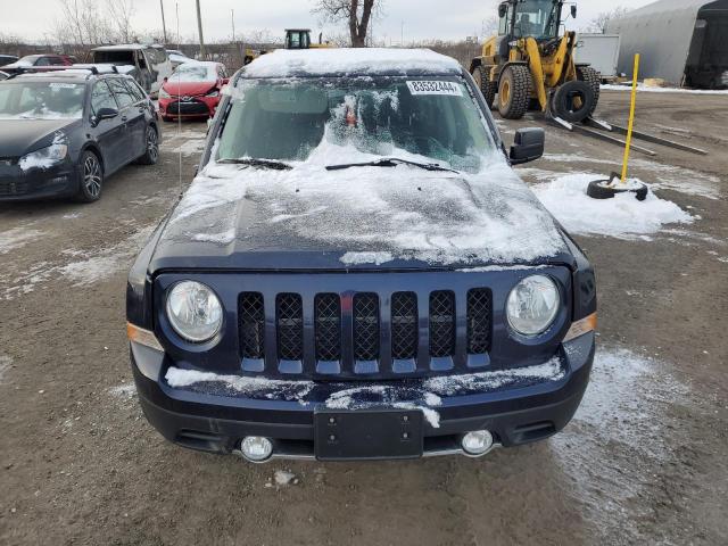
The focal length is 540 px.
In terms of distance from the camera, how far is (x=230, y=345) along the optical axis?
2037 mm

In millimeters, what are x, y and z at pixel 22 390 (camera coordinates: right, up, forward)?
(-2063, -711, 3270)

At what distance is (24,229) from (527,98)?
11810 mm

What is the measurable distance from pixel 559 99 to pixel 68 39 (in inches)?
1347

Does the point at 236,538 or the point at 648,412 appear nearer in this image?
the point at 236,538

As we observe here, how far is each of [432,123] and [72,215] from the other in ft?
17.9

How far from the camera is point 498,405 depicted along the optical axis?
6.57ft

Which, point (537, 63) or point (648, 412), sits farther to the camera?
point (537, 63)

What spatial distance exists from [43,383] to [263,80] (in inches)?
92.5

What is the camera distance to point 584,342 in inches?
86.7

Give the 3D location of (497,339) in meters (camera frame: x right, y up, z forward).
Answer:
(0.51, -0.25, 2.06)

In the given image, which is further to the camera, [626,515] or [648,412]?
[648,412]

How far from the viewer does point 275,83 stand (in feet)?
11.4

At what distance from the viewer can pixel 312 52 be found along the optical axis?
3.76 m

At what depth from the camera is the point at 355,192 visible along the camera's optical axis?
8.75 ft

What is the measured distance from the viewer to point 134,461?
2674mm

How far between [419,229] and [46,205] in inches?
270

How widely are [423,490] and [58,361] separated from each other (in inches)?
102

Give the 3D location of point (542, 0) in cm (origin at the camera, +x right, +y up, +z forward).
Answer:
(488, 746, 1484)

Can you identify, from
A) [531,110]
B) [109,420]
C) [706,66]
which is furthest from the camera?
[706,66]

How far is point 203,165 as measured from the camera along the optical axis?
325cm

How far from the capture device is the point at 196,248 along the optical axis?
2127 millimetres

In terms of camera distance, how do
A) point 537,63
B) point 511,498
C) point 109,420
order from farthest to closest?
point 537,63 → point 109,420 → point 511,498
